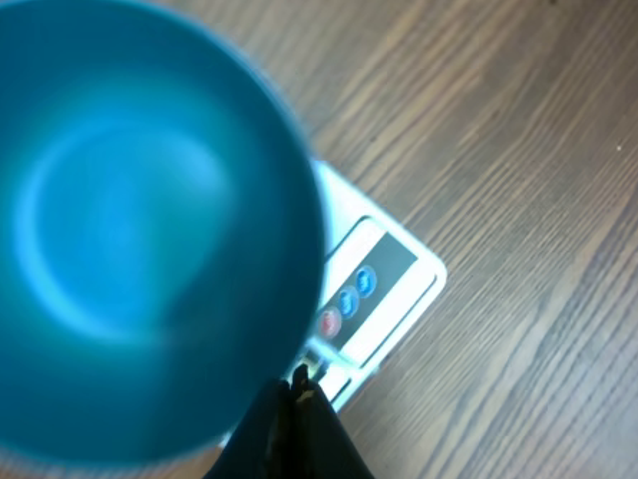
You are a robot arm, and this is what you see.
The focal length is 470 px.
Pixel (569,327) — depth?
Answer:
Roughly 27.9 cm.
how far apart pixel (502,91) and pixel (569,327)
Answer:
Around 14.2 cm.
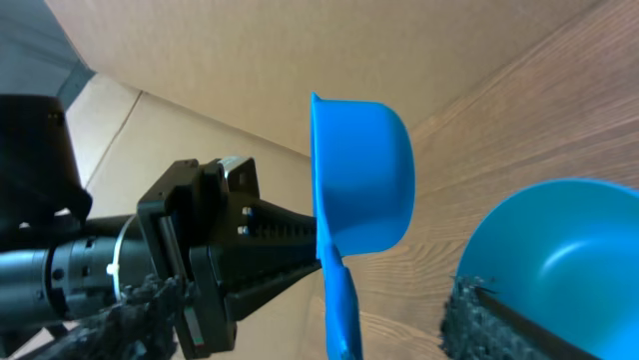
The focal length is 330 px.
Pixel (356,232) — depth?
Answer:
Roughly 14.5 cm.
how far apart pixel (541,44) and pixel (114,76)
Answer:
Around 89.4 cm.
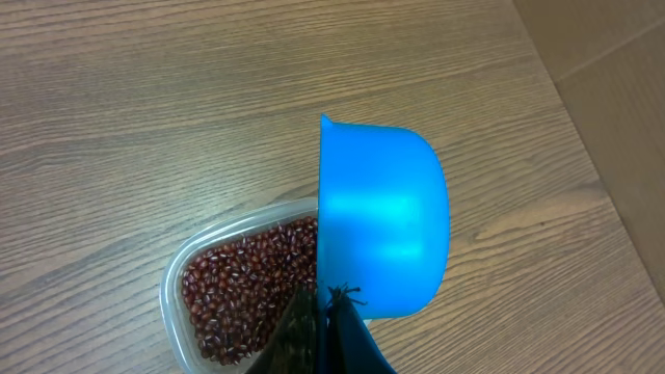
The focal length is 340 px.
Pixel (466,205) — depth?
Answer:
Roughly 40.7 cm.
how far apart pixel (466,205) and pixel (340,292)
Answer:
Around 35.7 cm.
